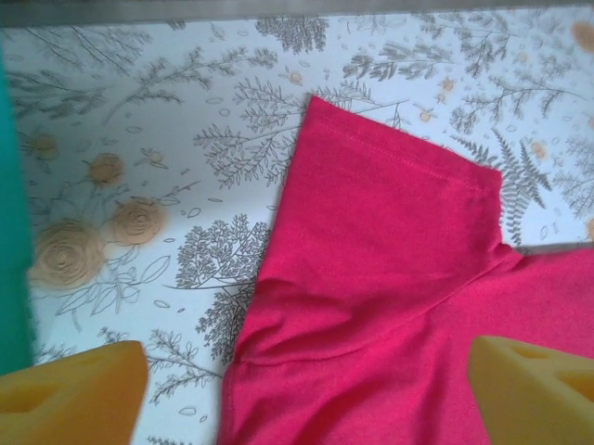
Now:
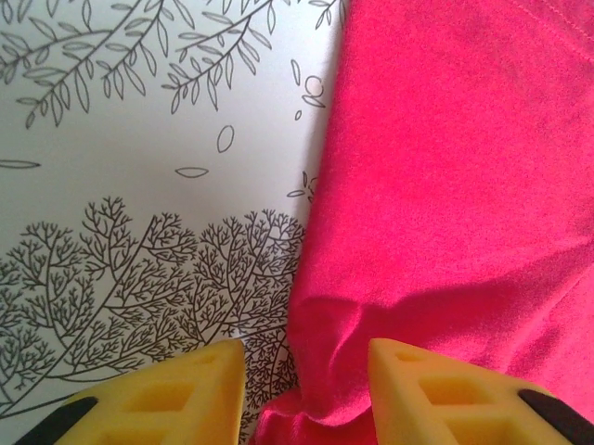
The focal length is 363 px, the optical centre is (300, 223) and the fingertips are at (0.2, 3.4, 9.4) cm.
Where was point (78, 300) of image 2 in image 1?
[226, 250]
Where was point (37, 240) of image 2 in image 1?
[217, 226]
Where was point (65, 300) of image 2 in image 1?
[222, 249]
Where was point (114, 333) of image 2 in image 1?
[237, 265]
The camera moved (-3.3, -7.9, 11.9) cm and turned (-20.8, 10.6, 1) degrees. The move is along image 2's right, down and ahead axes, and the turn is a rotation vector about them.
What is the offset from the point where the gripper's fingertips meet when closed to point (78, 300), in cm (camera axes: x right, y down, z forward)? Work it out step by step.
Same point in image 1: (226, 250)
Lens distortion: small
Corrected for the turn = (226, 250) rotated by (20.8, -10.6, -1) degrees = (146, 114)
Parallax in y = 114 - 300 = -186 px
Pixels from centre = 114 - 223 = -109 px
Depth = (focal length * move down - pixels from centre * move ahead) / parallax = (363 * (-7.9) - (-109) * 11.9) / (-186) = (-2867.7 - (-1297.1)) / (-186) = -1570.6 / (-186) = 8.4 cm
Right of the camera = (x - centre x) * depth / focal length = (78 - 300) * 8.4 / 363 = -5.1 cm
Down from the camera = (y - centre y) * depth / focal length = (300 - 223) * 8.4 / 363 = 1.8 cm
Offset = (right, down, depth) - fingertips = (-5.1, 1.8, 8.4) - (0.2, 3.4, 9.4) = (-5.3, -1.6, -1.0) cm
Is that point where the fingertips would close? no
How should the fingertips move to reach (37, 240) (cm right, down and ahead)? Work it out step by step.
Same point in image 1: (217, 226)
Lens distortion: small
Corrected for the turn = (217, 226) rotated by (20.8, -10.6, -1) degrees = (132, 86)
Parallax in y = 86 - 240 = -154 px
Pixels from centre = 86 - 223 = -137 px
Depth = (focal length * move down - pixels from centre * move ahead) / parallax = (363 * (-7.9) - (-137) * 11.9) / (-154) = (-2867.7 - (-1630.3)) / (-154) = -1237.4 / (-154) = 8.0 cm
Right of the camera = (x - centre x) * depth / focal length = (37 - 300) * 8.0 / 363 = -5.8 cm
Down from the camera = (y - centre y) * depth / focal length = (240 - 223) * 8.0 / 363 = 0.4 cm
Offset = (right, down, depth) - fingertips = (-5.8, 0.4, 8.0) - (0.2, 3.4, 9.4) = (-6.0, -3.0, -1.4) cm
Is that point where the fingertips would close? no
